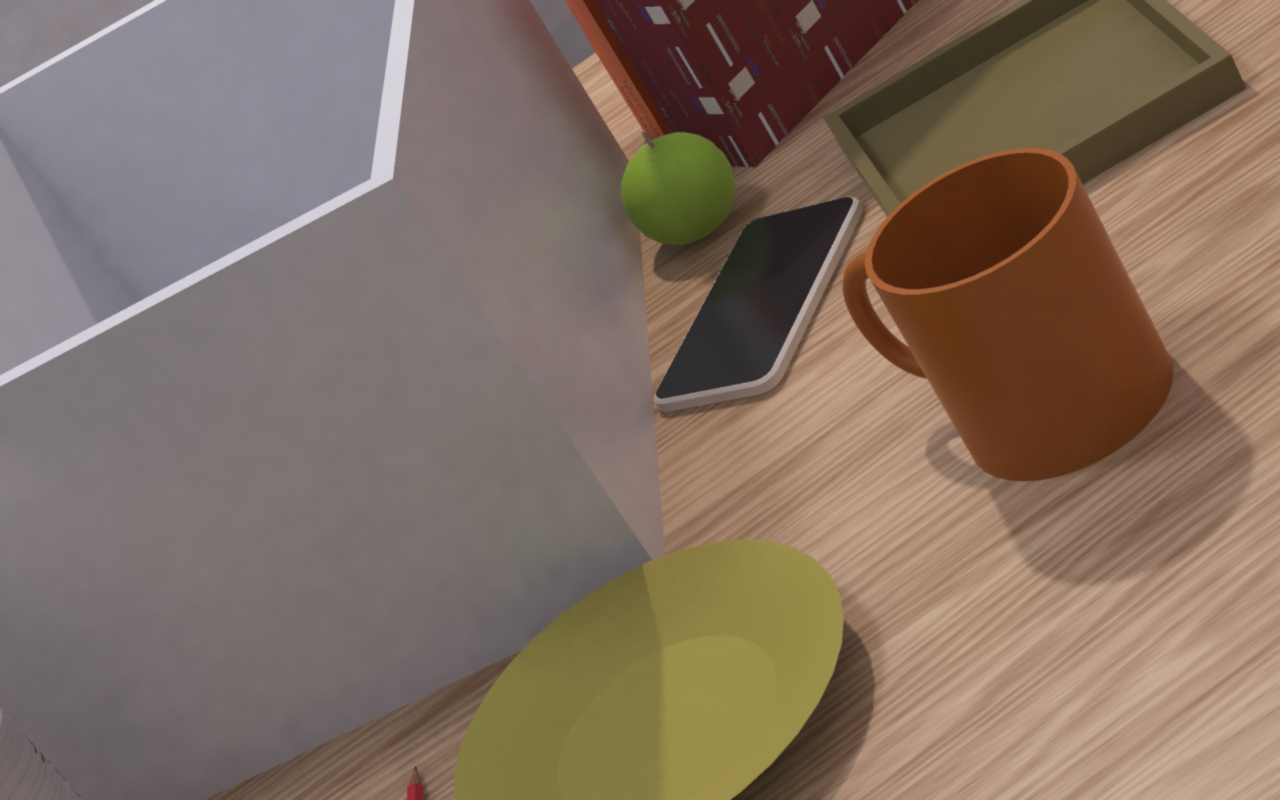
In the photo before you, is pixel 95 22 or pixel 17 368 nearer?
pixel 17 368

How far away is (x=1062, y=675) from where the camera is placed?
2.781ft

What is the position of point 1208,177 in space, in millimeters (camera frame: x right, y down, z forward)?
(250, -98, 1052)

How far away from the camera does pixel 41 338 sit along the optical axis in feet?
4.112

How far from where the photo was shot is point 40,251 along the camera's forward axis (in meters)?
1.299

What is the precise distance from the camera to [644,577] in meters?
0.996

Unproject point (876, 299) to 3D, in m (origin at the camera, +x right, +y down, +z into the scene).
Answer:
(0.110, -0.047, 1.115)

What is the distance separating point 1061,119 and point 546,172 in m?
0.249

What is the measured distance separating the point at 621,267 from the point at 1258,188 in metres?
0.335

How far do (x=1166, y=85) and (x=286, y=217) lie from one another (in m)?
0.516

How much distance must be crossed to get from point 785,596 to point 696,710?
0.057 metres

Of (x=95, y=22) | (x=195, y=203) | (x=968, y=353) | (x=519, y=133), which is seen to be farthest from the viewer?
(x=95, y=22)

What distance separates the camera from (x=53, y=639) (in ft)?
3.364

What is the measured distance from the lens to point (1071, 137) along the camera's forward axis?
1.134m

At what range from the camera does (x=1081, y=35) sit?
1.209m

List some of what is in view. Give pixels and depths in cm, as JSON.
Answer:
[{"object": "mug", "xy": [1021, 326], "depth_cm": 90.0}, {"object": "tray", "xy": [1037, 92], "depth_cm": 118.6}]

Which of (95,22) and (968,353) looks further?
(95,22)

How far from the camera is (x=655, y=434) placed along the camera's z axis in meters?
1.122
